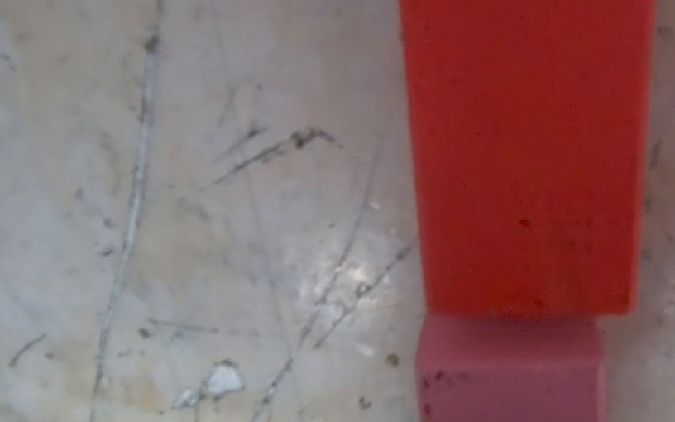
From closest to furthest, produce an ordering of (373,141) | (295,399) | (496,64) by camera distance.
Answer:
(496,64)
(373,141)
(295,399)

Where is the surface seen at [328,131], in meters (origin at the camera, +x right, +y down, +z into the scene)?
(0.000, -0.012, 0.091)

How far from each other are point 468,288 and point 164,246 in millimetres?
55

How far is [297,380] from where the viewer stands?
11.1 centimetres

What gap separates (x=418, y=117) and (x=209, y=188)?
4.3cm

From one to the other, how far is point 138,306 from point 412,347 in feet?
0.160

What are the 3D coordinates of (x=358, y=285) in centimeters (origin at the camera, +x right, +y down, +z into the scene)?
(0.5, 1.2, 10.0)

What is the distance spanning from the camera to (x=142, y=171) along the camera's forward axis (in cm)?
10.3

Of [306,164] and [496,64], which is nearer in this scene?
[496,64]

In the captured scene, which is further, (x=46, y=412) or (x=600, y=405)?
(x=46, y=412)

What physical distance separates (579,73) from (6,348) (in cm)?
11.3

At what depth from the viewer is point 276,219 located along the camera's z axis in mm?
100

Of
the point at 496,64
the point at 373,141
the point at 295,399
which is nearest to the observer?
the point at 496,64

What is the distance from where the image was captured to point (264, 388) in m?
0.114

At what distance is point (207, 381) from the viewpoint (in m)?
0.116

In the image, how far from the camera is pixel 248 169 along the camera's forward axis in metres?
0.098

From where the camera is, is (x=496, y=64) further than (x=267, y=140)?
No

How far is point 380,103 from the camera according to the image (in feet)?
0.286

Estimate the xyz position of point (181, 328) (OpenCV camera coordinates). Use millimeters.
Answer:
(-26, 19, 113)

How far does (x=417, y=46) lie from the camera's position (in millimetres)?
68

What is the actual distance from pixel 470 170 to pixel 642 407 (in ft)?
0.194

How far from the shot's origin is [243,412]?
0.117 m

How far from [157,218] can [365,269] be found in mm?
35
